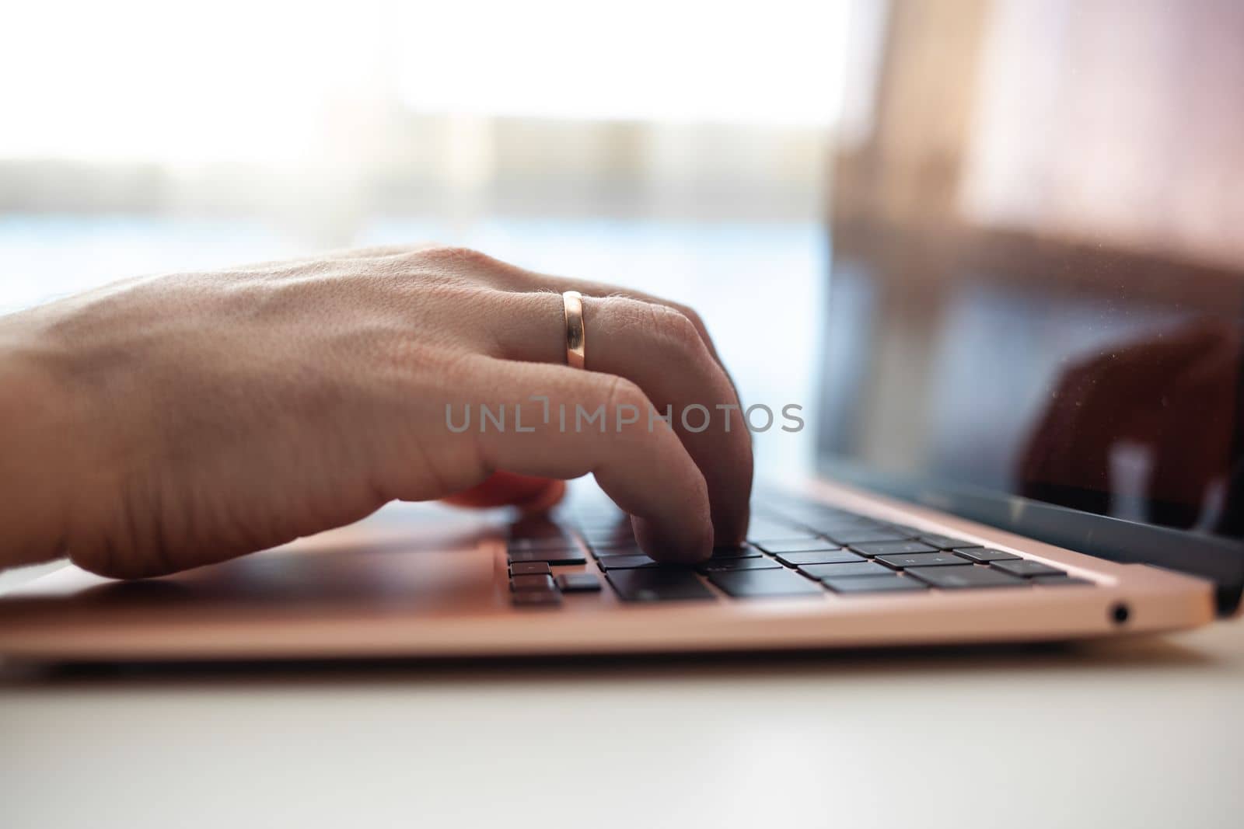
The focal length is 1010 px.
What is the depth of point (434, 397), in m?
0.173
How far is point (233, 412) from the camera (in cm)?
17.2
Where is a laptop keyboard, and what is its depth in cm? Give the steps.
Location: (760, 562)
Opposite edges: (511, 557), (1088, 582)
Apparent size = √((1088 − 511)² + (582 − 557)²) = 578 px
Actual size ≈ 10.6 cm
Depth = focal length × actual size / apparent size = 1010 × 10.6 / 578 = 18.5 cm
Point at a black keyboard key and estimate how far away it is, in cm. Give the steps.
Location: (764, 583)
Opposite edges: (708, 579), (820, 588)
Apparent size = √((820 − 708)² + (588 − 579)²) = 112 px
Actual size ≈ 1.9 cm
Depth = focal length × actual size / apparent size = 1010 × 1.9 / 112 = 17.1 cm
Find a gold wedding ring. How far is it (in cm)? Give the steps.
Location: (574, 329)
Opposite edges: (572, 291), (576, 367)
Apparent size = √((576 − 572)² + (367 − 291)²) = 76 px
Actual size ≈ 1.4 cm
Depth = focal length × actual size / apparent size = 1010 × 1.4 / 76 = 18.6 cm
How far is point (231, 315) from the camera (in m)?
0.187
